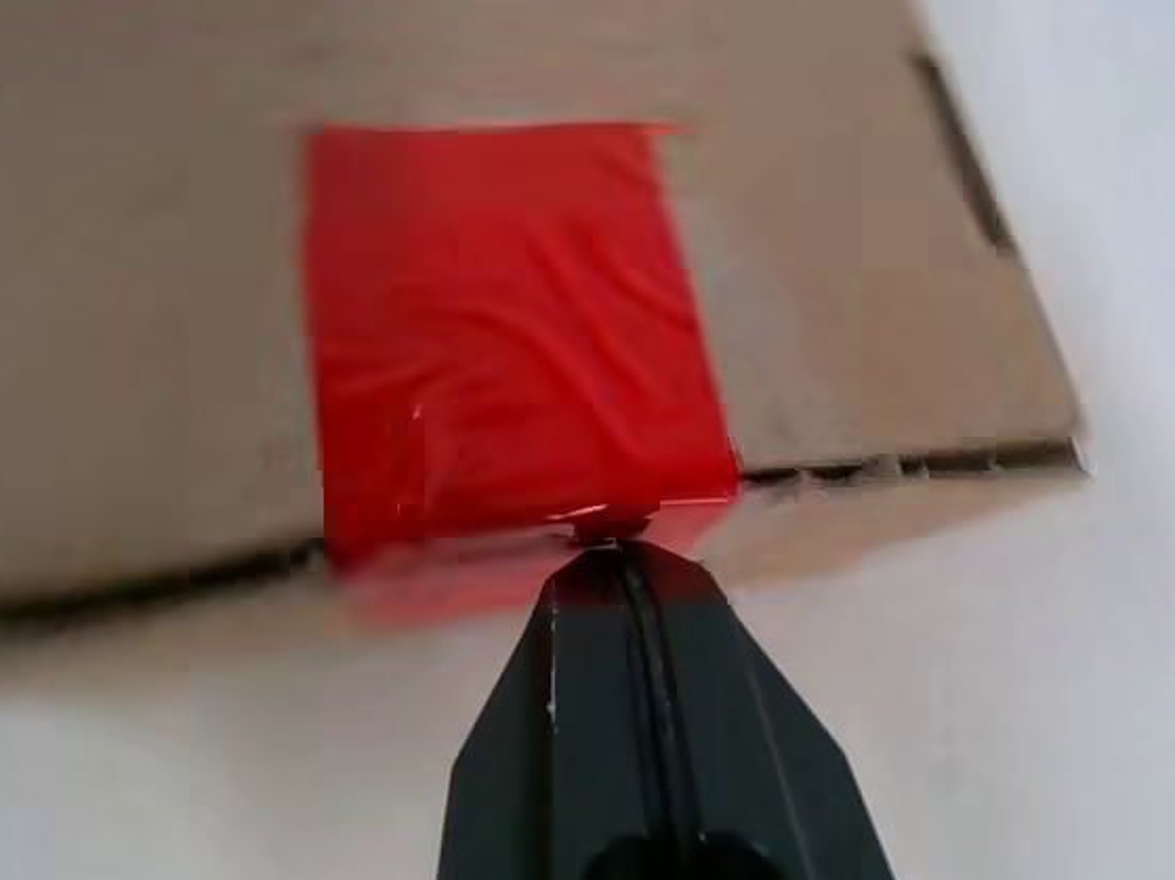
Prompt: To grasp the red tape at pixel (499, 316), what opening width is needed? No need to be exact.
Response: 4 cm

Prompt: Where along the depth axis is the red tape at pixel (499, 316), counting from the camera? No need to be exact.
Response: 9 cm

